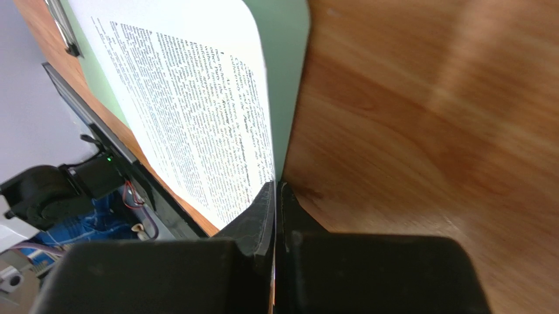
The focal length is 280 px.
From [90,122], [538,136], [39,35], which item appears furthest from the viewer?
[90,122]

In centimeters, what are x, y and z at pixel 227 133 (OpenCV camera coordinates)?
(-2.8, -1.3, 16.2)

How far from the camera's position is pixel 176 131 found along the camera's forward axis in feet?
0.719

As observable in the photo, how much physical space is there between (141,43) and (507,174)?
200mm

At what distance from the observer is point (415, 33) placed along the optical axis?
69 mm

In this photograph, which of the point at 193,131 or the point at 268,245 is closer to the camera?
the point at 268,245

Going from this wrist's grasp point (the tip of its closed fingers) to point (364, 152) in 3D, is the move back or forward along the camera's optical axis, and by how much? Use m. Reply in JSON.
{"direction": "back", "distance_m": 0.049}

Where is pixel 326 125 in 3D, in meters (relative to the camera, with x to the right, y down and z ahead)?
(0.019, -0.011, 0.106)

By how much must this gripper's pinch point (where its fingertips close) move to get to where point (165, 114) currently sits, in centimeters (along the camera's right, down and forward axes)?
(-8.5, -4.9, 6.8)

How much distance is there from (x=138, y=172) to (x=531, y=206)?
0.460m

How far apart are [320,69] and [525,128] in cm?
5.7

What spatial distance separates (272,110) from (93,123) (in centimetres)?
50.2

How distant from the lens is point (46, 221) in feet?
1.334

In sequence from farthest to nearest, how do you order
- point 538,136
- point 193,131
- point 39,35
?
point 39,35 → point 193,131 → point 538,136

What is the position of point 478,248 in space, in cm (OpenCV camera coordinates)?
(6.4, 2.9, 8.7)

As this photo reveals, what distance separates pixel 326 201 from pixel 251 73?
0.220 ft

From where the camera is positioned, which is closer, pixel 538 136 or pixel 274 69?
pixel 538 136

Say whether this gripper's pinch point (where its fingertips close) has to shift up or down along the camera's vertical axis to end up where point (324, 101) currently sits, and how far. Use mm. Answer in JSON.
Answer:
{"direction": "up", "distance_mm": 37}

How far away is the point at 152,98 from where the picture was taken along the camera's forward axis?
219 mm

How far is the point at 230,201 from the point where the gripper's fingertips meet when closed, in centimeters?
7.6

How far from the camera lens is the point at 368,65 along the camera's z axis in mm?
82

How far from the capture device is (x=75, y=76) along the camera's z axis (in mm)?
411

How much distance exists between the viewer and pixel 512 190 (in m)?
0.072

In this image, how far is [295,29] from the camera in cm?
9.2

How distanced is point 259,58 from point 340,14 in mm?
40

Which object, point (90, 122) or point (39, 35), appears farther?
point (90, 122)

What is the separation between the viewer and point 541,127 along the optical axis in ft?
0.200
